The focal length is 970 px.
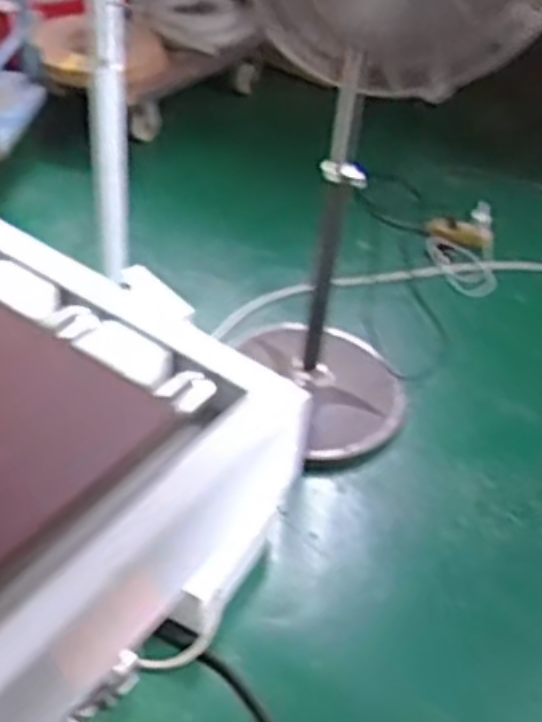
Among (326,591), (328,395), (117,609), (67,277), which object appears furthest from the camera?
(328,395)

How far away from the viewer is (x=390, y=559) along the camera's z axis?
1905 mm

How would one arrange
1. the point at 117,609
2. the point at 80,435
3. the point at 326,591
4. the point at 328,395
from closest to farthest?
1. the point at 80,435
2. the point at 117,609
3. the point at 326,591
4. the point at 328,395

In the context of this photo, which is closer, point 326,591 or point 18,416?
point 18,416

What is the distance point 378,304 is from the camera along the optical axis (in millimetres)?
2271

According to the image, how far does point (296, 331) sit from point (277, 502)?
0.41 metres

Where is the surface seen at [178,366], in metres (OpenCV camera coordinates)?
(-0.098, 0.006, 1.021)

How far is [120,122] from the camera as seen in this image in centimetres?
191.4

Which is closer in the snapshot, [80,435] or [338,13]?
[80,435]

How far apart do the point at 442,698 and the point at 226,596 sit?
396 mm

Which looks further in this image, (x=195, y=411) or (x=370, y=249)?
(x=370, y=249)

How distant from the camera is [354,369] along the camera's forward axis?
7.065 feet

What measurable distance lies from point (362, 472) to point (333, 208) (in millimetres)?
554

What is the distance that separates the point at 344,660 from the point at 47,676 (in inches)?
19.11

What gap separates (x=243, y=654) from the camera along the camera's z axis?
1.68m

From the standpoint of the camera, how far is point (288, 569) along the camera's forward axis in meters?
1.83

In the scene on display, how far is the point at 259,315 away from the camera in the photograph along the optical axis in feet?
7.32

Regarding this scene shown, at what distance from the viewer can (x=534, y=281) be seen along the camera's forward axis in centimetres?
256.4

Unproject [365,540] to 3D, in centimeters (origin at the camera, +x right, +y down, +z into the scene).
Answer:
(18.6, 35.6, 192.7)

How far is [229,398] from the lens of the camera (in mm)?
1008

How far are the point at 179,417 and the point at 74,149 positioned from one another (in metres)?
2.12

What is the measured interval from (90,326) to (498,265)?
174.9 centimetres

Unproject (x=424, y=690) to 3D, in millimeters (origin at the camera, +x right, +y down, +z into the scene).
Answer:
(250, 539, 1591)
